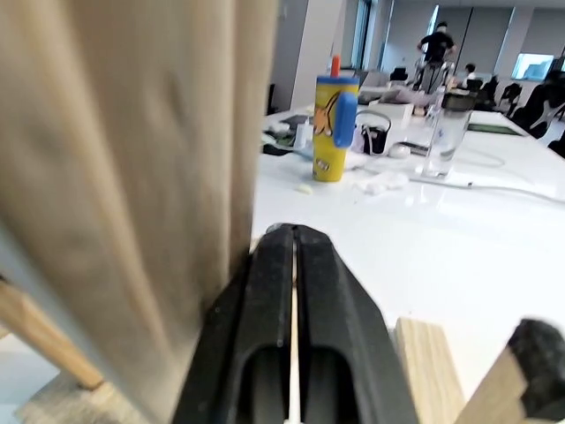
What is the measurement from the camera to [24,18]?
1.49 inches

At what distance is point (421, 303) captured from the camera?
0.922 feet

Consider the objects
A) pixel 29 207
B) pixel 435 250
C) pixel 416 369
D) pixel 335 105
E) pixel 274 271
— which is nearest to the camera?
pixel 29 207

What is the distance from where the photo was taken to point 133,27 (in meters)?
0.05

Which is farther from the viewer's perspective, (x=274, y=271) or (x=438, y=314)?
(x=438, y=314)

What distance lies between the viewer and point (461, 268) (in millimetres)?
337

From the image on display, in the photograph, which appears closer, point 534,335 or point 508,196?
point 534,335

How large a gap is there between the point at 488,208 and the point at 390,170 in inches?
9.06

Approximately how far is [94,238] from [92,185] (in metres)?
0.01

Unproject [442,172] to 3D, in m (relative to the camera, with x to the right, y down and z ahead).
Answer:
(0.360, -0.120, 0.615)

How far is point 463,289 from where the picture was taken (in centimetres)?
30.3

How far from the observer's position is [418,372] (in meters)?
0.19

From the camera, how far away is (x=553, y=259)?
1.176ft

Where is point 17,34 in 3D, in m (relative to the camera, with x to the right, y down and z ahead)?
(-0.040, -0.028, 0.038)

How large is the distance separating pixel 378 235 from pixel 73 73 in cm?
39.4

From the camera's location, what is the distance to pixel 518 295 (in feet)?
0.97

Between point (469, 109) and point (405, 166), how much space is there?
18.3 cm
